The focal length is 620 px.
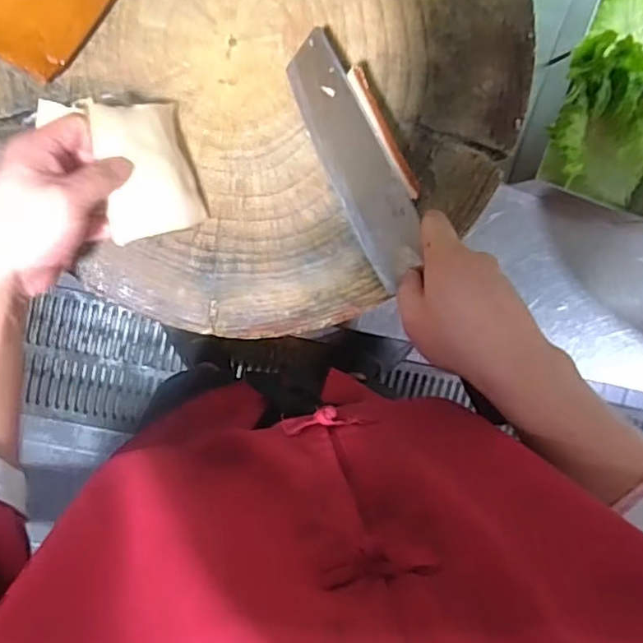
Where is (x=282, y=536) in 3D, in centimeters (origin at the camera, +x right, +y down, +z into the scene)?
(-2.0, 10.6, 30.5)

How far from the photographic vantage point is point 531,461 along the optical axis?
35.8 centimetres

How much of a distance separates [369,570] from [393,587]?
0.049 feet

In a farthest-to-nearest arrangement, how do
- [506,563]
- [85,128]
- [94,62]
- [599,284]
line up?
[599,284], [94,62], [85,128], [506,563]

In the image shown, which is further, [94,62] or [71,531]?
[94,62]

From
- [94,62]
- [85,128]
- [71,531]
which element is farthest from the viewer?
[94,62]

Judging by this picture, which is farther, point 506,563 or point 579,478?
point 579,478

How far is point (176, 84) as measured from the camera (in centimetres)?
49.9

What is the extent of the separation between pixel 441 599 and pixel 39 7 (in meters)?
0.476

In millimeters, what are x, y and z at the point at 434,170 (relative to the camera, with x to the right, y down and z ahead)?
(93, -128, 528)

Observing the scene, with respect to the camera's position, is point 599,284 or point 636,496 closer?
point 636,496

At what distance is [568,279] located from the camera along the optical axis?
66.9 cm

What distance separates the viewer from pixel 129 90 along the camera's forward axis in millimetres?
493

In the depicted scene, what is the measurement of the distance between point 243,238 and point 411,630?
0.344 m

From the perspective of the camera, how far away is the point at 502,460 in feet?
1.169

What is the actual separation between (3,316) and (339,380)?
254 mm

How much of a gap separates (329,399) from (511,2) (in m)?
0.358

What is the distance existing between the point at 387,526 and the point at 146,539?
0.122 metres

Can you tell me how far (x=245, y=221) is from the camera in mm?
517

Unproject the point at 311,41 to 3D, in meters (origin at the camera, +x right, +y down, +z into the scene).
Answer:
(-0.009, -0.209, 0.460)

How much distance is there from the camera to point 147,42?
0.490 meters

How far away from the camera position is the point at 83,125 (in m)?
0.413

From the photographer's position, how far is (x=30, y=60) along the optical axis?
45.9 cm
